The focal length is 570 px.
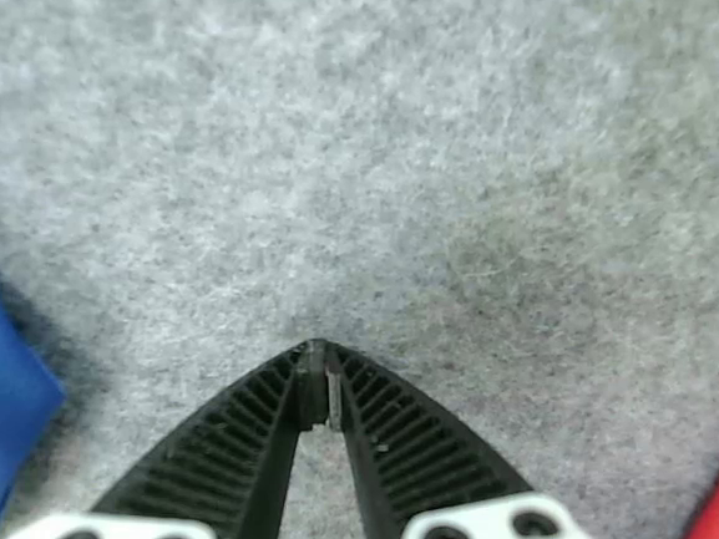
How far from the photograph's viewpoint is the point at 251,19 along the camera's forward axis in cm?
9.3

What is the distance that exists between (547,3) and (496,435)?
0.284 ft

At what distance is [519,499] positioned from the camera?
7.7 cm

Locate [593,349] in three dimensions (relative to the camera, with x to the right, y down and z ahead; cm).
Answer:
(4.8, 1.6, 11.7)

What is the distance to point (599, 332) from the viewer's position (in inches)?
4.56

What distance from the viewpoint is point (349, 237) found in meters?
0.107

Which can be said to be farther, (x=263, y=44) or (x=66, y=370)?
(x=66, y=370)

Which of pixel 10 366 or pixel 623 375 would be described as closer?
pixel 10 366

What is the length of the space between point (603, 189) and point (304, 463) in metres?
0.085

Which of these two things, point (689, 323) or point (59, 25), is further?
point (689, 323)

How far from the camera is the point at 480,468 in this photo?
0.085 meters

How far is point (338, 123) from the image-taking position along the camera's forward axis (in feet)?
0.324

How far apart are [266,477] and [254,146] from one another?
0.056 m

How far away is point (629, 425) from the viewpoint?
0.125m

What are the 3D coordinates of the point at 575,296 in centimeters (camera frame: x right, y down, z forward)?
(4.2, 0.5, 11.3)

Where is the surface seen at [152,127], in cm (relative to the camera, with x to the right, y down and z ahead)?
(-3.6, -2.5, 10.0)

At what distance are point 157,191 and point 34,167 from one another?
0.022 m

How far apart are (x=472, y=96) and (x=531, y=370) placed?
58 mm

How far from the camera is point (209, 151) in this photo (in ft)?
0.332

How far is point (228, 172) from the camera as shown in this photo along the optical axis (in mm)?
103

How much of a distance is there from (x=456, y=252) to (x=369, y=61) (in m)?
0.038
